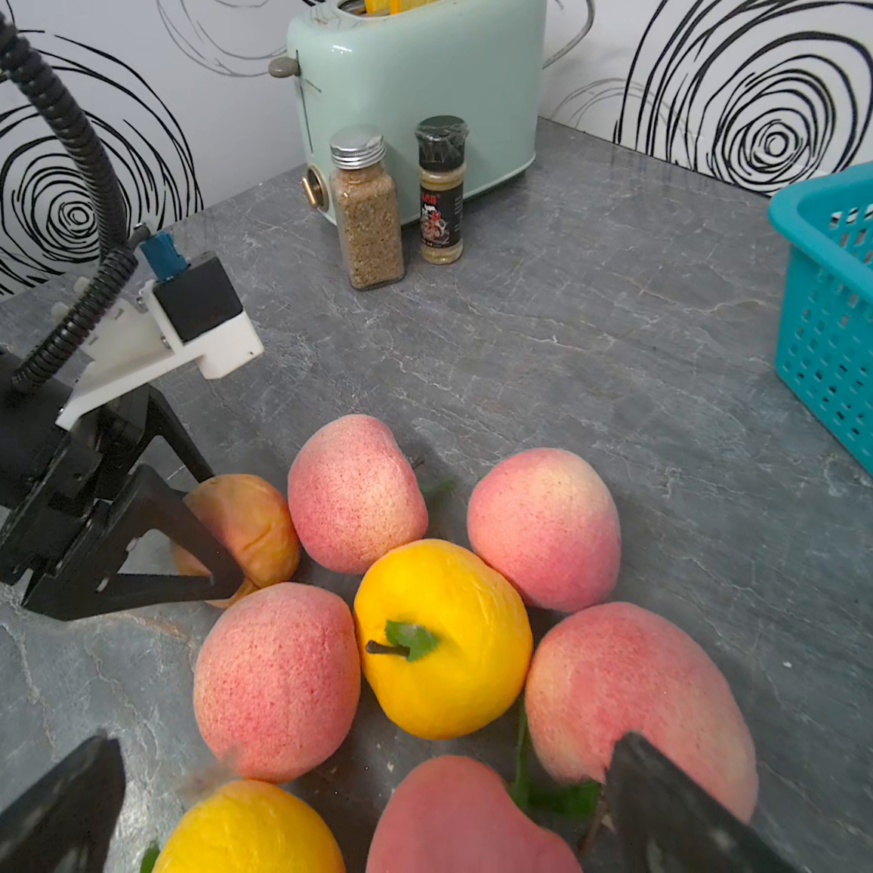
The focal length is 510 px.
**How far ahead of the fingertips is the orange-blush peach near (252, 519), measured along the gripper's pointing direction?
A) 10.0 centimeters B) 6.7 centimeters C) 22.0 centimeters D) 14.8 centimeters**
D)

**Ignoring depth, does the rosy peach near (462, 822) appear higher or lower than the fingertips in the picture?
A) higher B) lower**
B)

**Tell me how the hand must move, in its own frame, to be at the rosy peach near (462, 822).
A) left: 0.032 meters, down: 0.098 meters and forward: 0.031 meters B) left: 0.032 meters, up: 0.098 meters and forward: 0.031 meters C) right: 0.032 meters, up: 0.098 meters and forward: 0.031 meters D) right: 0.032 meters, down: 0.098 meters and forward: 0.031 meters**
D)

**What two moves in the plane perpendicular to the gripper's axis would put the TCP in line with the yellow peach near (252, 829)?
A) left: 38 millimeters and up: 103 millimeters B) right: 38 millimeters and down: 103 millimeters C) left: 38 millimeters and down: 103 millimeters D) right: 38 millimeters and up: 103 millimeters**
C)

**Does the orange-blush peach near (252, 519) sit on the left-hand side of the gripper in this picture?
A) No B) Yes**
B)

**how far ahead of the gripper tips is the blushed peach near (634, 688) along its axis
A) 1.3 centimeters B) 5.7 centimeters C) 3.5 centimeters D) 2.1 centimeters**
B)

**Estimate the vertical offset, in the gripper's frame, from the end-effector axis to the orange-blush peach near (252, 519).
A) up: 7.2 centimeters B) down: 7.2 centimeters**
B)

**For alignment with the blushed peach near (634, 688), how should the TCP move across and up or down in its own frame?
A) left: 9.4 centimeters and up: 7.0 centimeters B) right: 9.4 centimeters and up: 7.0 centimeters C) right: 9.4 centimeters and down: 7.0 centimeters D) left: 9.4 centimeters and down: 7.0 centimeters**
C)

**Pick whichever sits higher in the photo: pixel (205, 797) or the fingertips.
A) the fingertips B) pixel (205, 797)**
A)

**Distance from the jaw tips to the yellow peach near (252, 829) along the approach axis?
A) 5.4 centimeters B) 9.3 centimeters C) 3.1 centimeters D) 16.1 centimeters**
C)

